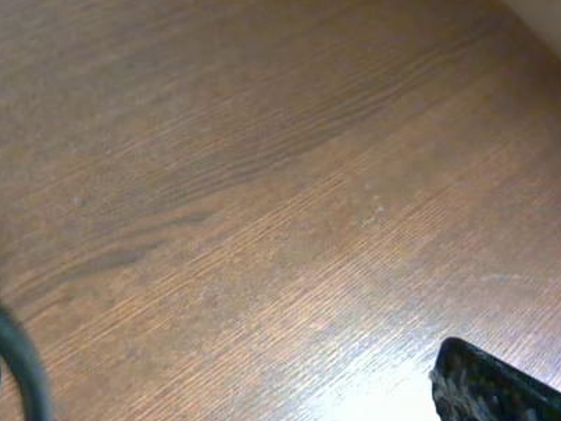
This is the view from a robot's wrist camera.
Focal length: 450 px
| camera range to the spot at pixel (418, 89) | 38.8 centimeters |
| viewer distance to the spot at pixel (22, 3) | 30.5 centimeters |
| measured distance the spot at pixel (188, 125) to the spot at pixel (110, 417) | 18.9 centimeters |
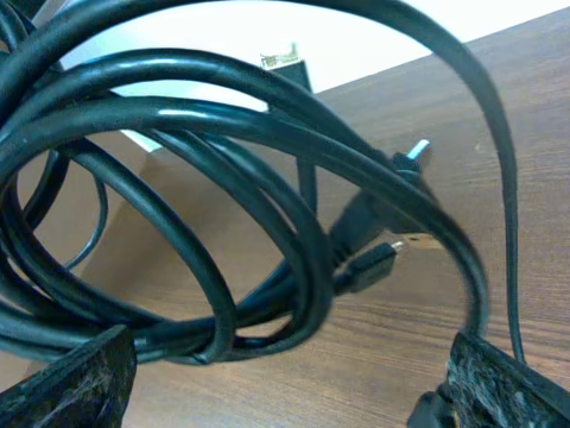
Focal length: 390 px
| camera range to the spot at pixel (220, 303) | 11.4 centimeters |
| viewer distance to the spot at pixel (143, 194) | 10.3 centimeters |
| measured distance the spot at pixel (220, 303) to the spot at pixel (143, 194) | 3.8 centimeters |
